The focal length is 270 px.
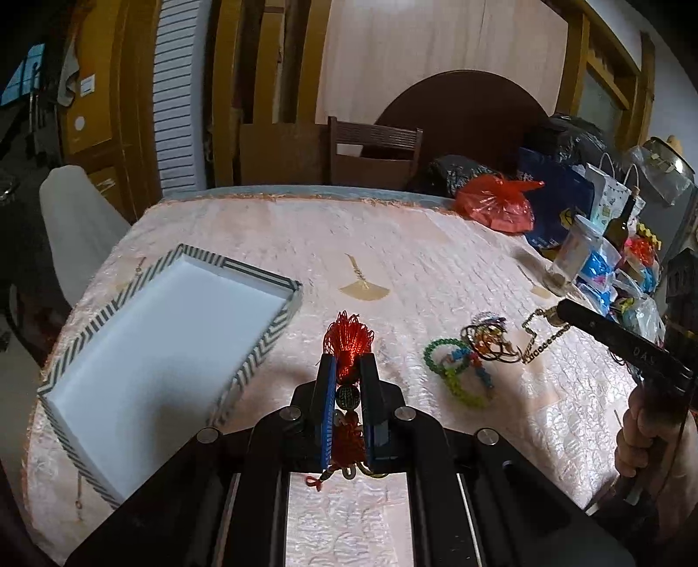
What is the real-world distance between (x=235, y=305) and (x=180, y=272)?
127 mm

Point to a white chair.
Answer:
[74, 231]

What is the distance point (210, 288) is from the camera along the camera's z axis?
0.349m

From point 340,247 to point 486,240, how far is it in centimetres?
36.8

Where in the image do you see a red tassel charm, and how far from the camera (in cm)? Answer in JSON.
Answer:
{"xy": [349, 338], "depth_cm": 12.7}

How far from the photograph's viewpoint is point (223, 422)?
0.216 metres

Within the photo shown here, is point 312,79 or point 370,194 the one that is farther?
point 312,79

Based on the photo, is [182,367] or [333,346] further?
[182,367]

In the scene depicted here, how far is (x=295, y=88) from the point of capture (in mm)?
822

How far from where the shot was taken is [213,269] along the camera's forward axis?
1.202 feet

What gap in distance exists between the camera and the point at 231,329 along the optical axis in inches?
11.99

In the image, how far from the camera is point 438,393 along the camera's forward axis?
0.280 metres

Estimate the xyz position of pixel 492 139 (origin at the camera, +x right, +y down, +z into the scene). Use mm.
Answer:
(724, -781, 1058)

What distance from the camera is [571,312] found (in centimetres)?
17.1

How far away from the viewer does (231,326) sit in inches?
12.12

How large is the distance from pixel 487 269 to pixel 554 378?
26.1cm

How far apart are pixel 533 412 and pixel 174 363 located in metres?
0.444

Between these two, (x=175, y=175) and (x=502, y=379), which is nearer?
(x=502, y=379)

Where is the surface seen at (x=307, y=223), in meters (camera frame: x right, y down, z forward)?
(-0.084, -0.138, 0.519)
